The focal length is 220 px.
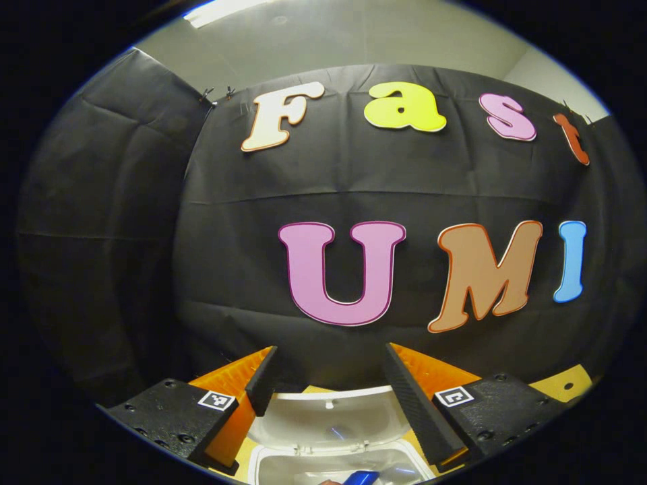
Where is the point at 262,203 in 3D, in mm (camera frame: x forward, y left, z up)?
(573, 172, 126)

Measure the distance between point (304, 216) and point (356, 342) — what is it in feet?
1.319

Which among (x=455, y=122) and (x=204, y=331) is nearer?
(x=455, y=122)

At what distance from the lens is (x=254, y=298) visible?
0.574m

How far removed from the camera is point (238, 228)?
1.929ft

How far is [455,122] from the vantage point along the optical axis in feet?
1.346

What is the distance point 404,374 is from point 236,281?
57.9 centimetres

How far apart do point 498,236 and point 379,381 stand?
1.830ft

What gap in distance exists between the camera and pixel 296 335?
545mm

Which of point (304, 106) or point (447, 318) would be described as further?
point (304, 106)

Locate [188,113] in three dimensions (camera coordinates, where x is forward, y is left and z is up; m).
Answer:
(0.519, 0.499, 0.534)

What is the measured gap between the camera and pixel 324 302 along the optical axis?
1.720 feet

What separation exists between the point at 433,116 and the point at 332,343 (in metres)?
0.765

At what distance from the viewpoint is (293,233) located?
21.54 inches

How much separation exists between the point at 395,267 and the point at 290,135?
513 mm

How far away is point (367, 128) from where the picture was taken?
19.32 inches

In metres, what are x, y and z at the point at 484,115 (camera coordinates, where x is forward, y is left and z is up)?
(0.369, -0.460, 0.422)

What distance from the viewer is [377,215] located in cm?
48.6

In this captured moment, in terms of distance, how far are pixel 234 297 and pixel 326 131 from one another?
0.611 metres

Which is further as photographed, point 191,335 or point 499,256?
point 191,335

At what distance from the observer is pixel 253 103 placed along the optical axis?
603mm
